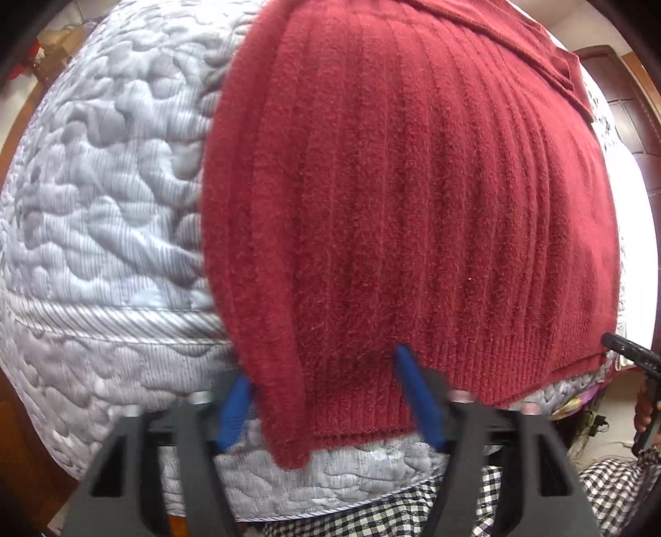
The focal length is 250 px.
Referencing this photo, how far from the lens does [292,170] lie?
0.096m

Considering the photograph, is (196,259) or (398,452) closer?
(196,259)

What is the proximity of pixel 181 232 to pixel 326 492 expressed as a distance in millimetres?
181

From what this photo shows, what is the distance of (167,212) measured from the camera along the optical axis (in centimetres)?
10.1

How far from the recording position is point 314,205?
0.324 feet

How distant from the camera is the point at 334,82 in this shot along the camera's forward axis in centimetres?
9.1

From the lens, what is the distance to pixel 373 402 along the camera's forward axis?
11.4 centimetres

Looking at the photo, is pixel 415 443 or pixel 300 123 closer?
pixel 300 123

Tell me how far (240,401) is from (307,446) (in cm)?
5.4

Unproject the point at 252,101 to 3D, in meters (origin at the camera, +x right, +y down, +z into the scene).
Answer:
(-0.034, -0.078, 0.086)

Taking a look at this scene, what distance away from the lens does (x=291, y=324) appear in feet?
0.338

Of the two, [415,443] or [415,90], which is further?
[415,443]

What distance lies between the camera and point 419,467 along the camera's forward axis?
0.144 metres

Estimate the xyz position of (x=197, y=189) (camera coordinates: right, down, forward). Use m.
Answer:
(-0.062, -0.042, 0.101)

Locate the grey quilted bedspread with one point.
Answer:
(103, 206)

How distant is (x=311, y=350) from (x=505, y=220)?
0.128m

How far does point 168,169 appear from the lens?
9.7 centimetres
